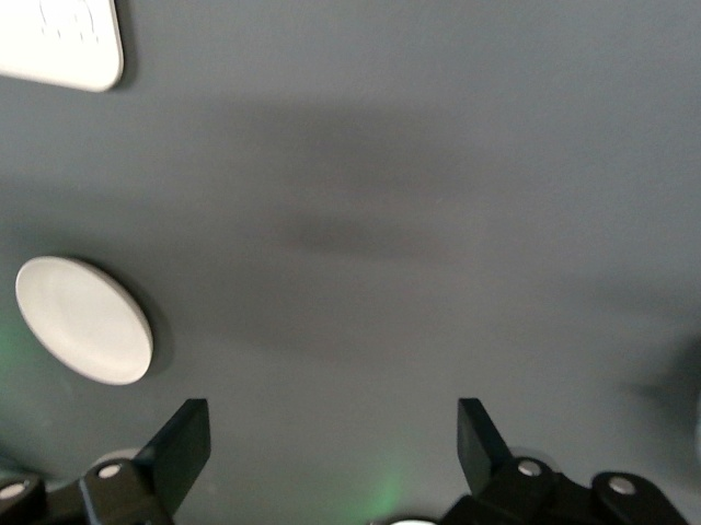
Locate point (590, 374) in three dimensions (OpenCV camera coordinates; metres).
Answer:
(0.231, 0.108, 0.409)

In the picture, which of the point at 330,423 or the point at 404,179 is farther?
the point at 330,423

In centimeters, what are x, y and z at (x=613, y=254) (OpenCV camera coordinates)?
(21.6, -0.8, 34.8)

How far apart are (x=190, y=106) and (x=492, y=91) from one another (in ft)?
0.859

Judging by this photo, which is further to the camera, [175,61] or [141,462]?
[175,61]

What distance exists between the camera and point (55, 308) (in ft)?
1.849

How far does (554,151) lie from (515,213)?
5.7 cm

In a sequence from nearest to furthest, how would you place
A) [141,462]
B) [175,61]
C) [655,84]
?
[141,462]
[655,84]
[175,61]

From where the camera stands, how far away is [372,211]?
38.6 centimetres

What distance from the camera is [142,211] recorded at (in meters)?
0.457

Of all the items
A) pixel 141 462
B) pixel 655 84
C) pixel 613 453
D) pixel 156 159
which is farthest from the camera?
pixel 613 453

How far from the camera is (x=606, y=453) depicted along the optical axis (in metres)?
0.451

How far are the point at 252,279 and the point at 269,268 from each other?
0.029 m

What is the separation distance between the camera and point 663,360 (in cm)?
38.2

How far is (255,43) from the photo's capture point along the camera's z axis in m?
0.341

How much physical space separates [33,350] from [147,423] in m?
0.207

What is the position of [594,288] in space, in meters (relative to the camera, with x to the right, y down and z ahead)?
(0.210, 0.021, 0.367)

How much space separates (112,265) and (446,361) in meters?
0.407

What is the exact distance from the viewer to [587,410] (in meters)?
0.431

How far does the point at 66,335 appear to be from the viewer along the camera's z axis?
58.3cm

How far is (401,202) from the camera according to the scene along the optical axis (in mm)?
375

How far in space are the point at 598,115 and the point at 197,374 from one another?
533 millimetres

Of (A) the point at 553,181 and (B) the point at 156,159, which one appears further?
(B) the point at 156,159
